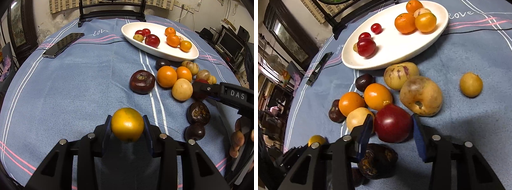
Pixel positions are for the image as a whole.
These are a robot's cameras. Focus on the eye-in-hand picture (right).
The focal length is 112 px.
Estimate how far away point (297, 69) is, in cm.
140.2
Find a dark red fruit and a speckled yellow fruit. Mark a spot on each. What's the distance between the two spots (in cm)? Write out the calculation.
Dark red fruit: pixel (392, 123), depth ≈ 9.7 cm
Speckled yellow fruit: pixel (401, 75), depth ≈ 12.4 cm
Difference in the image plane ≈ 4.7 cm
Depth difference = 12.4 − 9.7 = 2.7 cm
Total distance = √(difference in the image plane² + depth difference²) = √(4.7² + 2.7²) = 5.4 cm
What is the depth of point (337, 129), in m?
0.170
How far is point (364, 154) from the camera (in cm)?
7.2
